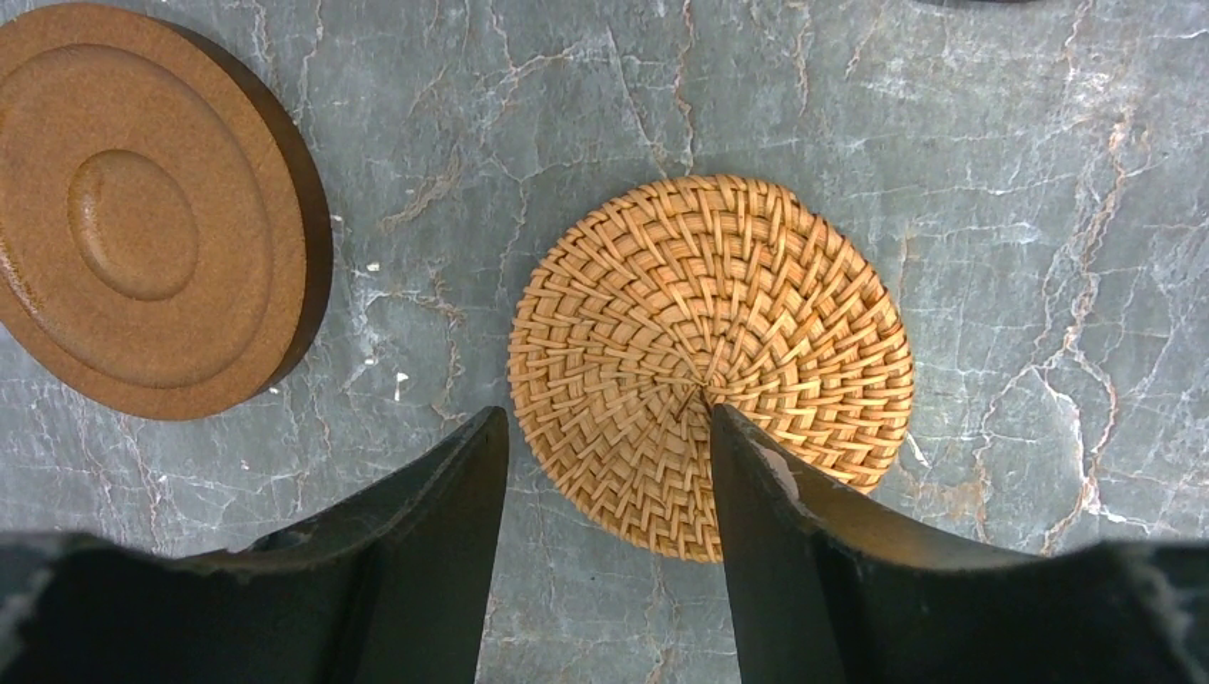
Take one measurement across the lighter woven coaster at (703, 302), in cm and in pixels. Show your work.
True size ≈ 9.6 cm
Opposite edges: (529, 442), (879, 281)
Size in pixels = √((879 - 529)² + (442 - 281)²) = 385 px
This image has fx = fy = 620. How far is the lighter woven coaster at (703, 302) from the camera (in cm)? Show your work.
Depth = focal length · true size / size in pixels = 620 · 9.6 / 385 = 15.5 cm
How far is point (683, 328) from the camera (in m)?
0.148
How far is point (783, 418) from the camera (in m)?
0.150
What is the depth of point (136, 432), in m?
0.198
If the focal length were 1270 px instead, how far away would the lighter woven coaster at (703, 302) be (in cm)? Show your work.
Depth = focal length · true size / size in pixels = 1270 · 9.6 / 385 = 31.7 cm
